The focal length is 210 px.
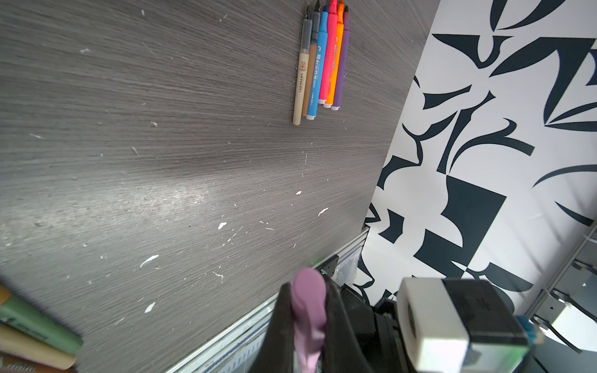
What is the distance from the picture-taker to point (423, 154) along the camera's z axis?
2.000ft

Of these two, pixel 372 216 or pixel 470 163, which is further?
pixel 372 216

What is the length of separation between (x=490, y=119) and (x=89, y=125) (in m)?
0.71

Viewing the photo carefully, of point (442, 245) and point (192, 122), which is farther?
point (442, 245)

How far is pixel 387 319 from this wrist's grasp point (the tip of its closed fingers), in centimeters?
11.1

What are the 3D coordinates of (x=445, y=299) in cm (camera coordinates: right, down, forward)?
(7.0, 5.6, 10.3)

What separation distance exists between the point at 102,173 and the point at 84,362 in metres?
0.18

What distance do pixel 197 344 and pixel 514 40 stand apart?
83.4 cm

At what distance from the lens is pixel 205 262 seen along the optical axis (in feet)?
0.85

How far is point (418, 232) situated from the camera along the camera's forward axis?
641mm

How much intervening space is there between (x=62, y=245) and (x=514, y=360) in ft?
0.91

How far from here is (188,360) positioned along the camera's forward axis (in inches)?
11.86

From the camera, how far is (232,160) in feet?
0.77

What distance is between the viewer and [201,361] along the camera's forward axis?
32.2 cm

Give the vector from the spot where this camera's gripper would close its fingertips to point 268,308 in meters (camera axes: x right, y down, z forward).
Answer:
(-0.071, 0.194, 0.323)

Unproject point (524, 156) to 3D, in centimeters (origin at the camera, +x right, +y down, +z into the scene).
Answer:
(50.7, -4.8, 47.9)

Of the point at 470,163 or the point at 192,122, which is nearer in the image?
the point at 192,122

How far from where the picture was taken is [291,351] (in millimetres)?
62

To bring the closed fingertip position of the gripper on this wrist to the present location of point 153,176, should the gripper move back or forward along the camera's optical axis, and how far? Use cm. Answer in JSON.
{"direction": "forward", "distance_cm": 8.6}

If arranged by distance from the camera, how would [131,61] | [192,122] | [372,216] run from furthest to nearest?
1. [372,216]
2. [192,122]
3. [131,61]

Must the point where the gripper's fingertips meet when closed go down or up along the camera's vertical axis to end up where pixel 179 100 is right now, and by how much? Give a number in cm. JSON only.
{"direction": "up", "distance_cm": 11.2}

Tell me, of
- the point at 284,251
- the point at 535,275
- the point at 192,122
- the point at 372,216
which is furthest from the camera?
the point at 372,216

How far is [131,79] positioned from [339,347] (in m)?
0.20

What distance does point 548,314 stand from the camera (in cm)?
46.1

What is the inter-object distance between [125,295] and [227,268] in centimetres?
11.2

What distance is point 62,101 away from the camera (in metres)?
0.13

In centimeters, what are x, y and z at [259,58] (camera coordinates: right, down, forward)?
(-4.6, -11.6, 21.4)
